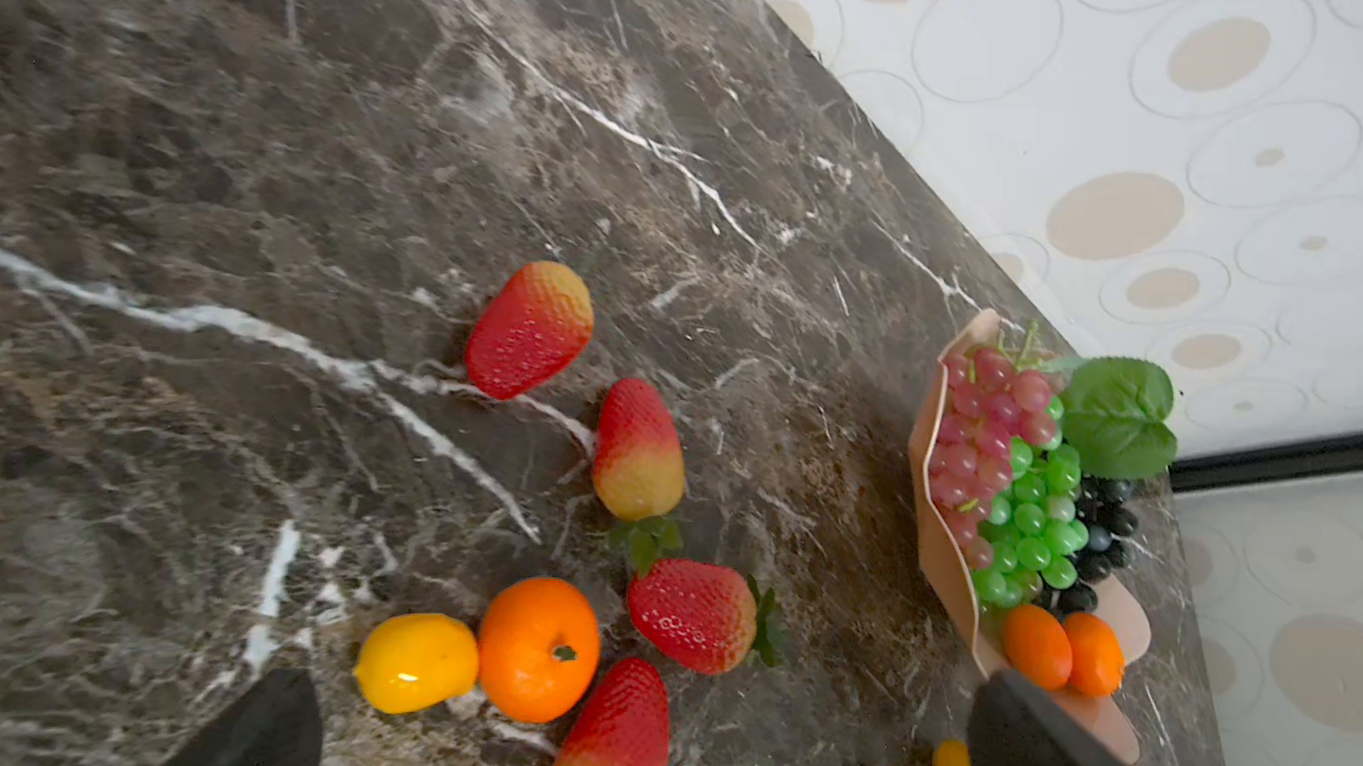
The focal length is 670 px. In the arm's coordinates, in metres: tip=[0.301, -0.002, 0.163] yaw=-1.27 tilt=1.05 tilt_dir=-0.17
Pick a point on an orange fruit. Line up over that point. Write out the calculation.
Orange fruit: pixel (541, 622)
Spot straight below the gripper: (318, 679)
Error right in the picture ≈ 0.060 m
Error up in the picture ≈ 0.015 m
Picture right, in the arm's axes = (cos(yaw), sin(yaw)) = (cos(-1.27), sin(-1.27)) = (0.296, -0.955)
Picture up, in the arm's axes = (-sin(yaw), cos(yaw)) = (0.955, 0.296)
Move = error right × picture right + error up × picture up = 0.060 × (0.296, -0.955) + 0.015 × (0.955, 0.296) = (0.032, -0.053) m
New position = tip + move = (0.301, -0.002) + (0.032, -0.053) = (0.333, -0.055) m
Distance to move = √(0.032² + (-0.053)²) = 0.062 m
Already lined up (within 0.02 m)? 0.062 ≥ 0.02, so no
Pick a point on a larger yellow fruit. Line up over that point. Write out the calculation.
Larger yellow fruit: pixel (421, 652)
Spot straight below the gripper: (318, 679)
Error right in the picture ≈ 0.023 m
Error up in the picture ≈ 0.006 m
Picture right, in the arm's axes = (cos(yaw), sin(yaw)) = (cos(-1.27), sin(-1.27)) = (0.296, -0.955)
Picture up, in the arm's axes = (-sin(yaw), cos(yaw)) = (0.955, 0.296)
Move = error right × picture right + error up × picture up = 0.023 × (0.296, -0.955) + 0.006 × (0.955, 0.296) = (0.013, -0.020) m
New position = tip + move = (0.301, -0.002) + (0.013, -0.020) = (0.314, -0.022) m
Distance to move = √(0.013² + (-0.020)²) = 0.024 m
Already lined up (within 0.02 m)? 0.024 ≥ 0.02, so no
